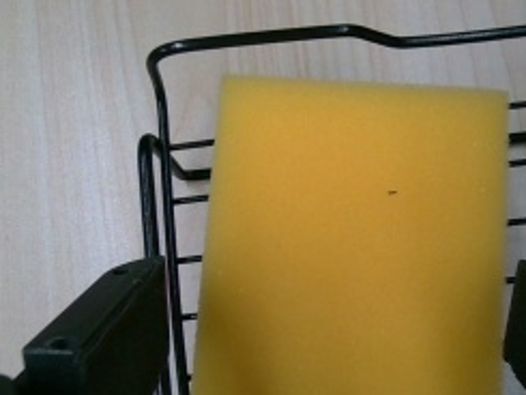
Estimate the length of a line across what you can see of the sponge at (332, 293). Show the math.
True size ≈ 6.7 cm
Opposite edges: (201, 290), (501, 297)
Size in pixels = sqrt((501 - 201)^2 + (297 - 290)^2) = 300 px
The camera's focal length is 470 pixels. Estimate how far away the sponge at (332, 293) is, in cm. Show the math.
Depth = focal length * true size / size in pixels = 470 * 6.7 / 300 = 10.5 cm
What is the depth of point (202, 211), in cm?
17.6
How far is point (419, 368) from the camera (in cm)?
10.2
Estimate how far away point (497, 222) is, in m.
0.106
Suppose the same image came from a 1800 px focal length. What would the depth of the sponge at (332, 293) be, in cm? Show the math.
Depth = focal length * true size / size in pixels = 1800 * 6.7 / 300 = 40.2 cm
